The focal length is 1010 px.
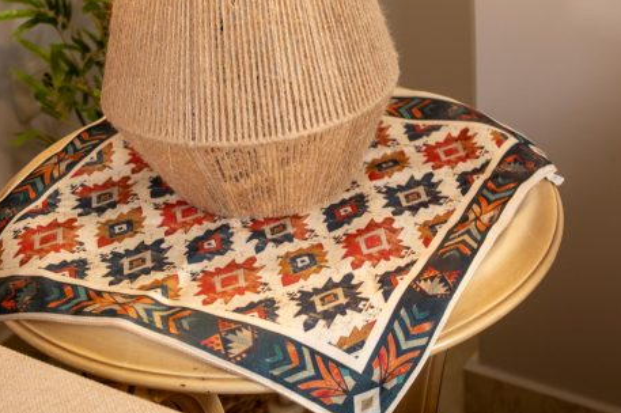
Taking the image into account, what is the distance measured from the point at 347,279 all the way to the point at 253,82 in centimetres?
20

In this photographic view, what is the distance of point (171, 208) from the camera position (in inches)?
42.1

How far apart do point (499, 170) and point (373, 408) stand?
319mm

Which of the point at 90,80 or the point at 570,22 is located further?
the point at 90,80

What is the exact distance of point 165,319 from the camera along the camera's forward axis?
0.89 metres

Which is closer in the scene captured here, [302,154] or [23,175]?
[302,154]

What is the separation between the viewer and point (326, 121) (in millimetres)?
932

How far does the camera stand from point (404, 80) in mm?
1917

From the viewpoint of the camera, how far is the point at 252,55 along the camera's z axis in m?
0.89

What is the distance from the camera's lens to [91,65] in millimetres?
1570

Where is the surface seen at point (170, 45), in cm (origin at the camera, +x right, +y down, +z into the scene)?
(-13, -14, 90)

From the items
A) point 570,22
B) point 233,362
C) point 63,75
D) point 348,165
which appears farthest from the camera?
point 63,75

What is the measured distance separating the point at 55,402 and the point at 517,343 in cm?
100

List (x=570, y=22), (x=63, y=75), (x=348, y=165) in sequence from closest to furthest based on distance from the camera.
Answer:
(x=348, y=165) → (x=570, y=22) → (x=63, y=75)

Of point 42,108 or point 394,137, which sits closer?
point 394,137

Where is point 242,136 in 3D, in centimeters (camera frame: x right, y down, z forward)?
(-6, -6, 91)

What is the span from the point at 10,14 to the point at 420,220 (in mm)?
720

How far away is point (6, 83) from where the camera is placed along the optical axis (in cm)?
167

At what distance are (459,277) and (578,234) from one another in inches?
22.5

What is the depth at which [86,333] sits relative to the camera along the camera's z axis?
0.91 m

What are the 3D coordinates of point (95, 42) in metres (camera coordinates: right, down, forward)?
(-0.36, -0.27, 1.67)

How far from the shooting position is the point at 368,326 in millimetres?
877

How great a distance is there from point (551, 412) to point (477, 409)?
125 millimetres
